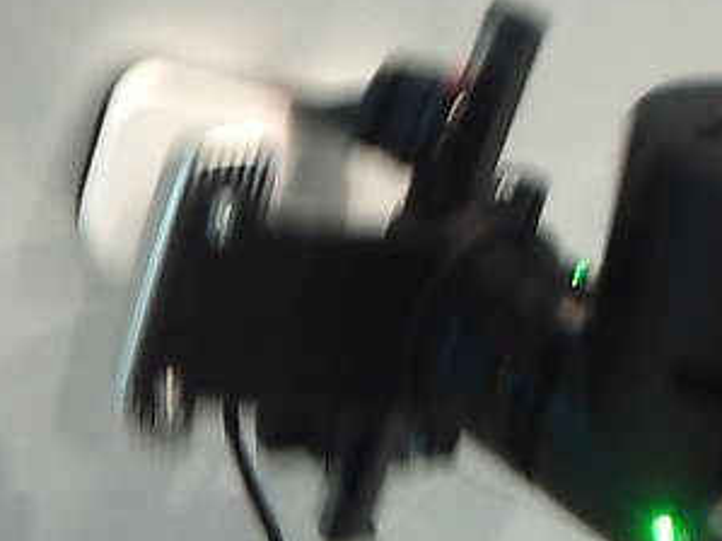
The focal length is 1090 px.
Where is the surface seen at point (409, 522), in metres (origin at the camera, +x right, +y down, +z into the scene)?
(0.023, 0.117, 0.526)

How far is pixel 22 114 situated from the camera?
1.105 ft

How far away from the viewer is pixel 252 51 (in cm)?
36.3

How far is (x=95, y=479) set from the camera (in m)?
0.420

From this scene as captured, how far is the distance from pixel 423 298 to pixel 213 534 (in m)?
0.210

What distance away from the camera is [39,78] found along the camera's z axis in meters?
0.334

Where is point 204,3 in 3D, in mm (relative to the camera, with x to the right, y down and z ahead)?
(-51, -86, 347)

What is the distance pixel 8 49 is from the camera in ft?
1.066

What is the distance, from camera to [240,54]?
362 mm

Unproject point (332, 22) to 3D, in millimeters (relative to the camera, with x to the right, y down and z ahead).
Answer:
(-10, -85, 372)

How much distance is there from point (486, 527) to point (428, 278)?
29.1 centimetres

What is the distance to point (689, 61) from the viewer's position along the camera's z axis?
472 mm

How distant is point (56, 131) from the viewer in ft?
1.132

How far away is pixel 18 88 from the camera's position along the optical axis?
0.332 meters
